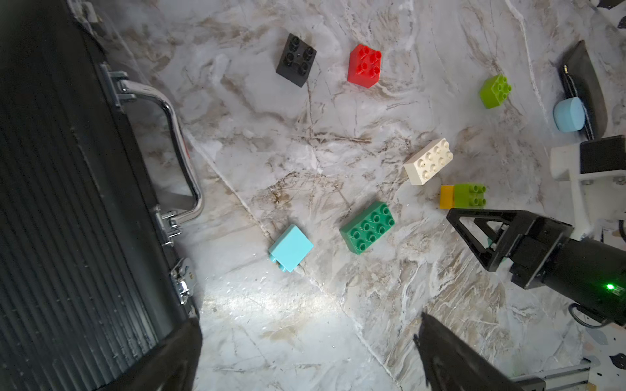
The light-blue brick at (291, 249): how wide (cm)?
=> about 3.9 cm
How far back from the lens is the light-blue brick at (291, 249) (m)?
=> about 0.237 m
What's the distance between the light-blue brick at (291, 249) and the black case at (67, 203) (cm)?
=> about 17.2 cm
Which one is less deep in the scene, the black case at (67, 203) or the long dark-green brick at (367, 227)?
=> the black case
